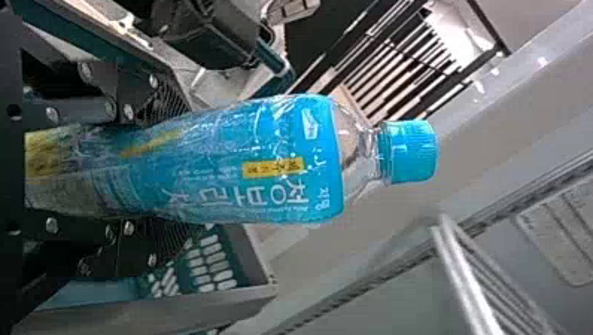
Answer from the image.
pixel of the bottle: (273, 163)
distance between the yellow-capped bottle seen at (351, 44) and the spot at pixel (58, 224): not in frame
